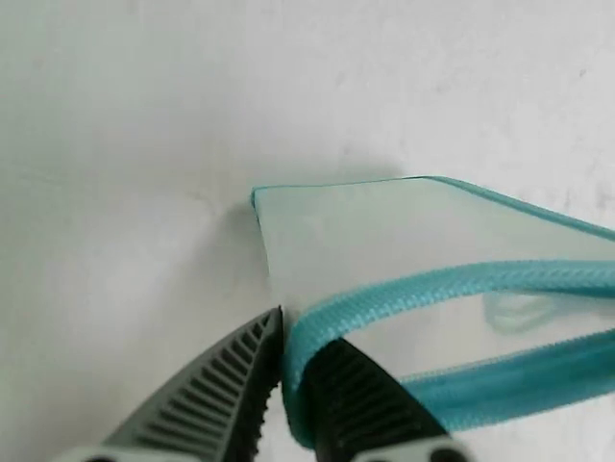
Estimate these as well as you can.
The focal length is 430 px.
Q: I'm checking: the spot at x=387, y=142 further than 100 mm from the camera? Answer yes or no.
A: Yes.
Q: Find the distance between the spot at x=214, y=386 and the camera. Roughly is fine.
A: ~97 mm.
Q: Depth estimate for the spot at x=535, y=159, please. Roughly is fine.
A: ~310 mm.
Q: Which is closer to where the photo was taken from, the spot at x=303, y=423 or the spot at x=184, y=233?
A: The spot at x=303, y=423.
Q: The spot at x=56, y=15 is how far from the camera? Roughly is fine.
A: ~327 mm.
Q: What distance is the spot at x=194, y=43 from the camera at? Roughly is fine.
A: ~322 mm.
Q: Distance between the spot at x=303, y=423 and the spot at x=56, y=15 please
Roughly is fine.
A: ~357 mm.
